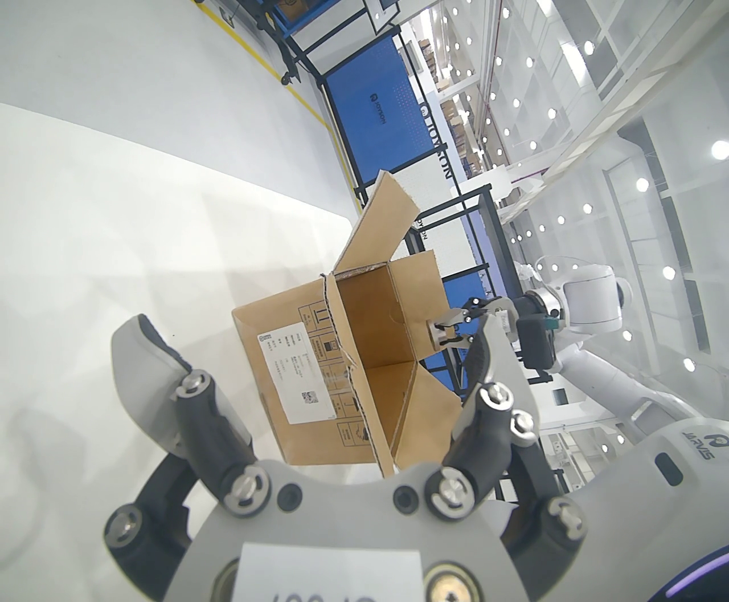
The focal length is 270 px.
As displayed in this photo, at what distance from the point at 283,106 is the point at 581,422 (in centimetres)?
664.0

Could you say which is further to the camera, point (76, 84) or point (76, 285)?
point (76, 84)

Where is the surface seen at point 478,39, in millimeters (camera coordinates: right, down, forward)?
(2100, -4314, 4096)

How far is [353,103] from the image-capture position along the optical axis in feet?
10.42

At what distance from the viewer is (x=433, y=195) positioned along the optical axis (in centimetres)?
299.1

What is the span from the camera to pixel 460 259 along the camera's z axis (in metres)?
3.01

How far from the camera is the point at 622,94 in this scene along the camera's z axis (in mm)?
2901

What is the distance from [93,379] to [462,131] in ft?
20.68

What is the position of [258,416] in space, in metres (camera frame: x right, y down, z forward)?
(-0.117, 0.143, 0.349)

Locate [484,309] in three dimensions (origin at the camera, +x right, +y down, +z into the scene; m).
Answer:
(0.216, 0.006, 0.429)

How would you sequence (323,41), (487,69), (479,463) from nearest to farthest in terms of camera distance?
(479,463)
(323,41)
(487,69)

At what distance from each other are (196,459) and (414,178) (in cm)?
341.7

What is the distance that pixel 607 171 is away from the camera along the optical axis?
13.053 feet

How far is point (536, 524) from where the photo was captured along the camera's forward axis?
0.06 meters

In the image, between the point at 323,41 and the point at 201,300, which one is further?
the point at 323,41

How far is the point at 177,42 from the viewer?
1313 mm

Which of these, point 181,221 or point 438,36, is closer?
point 181,221

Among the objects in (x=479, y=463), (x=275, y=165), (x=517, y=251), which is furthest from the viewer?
(x=517, y=251)

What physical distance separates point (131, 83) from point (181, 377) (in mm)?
1565

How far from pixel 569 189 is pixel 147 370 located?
6.56m

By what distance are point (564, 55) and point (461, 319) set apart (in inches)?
210.13

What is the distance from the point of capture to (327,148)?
2969mm

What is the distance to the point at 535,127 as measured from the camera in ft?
15.05
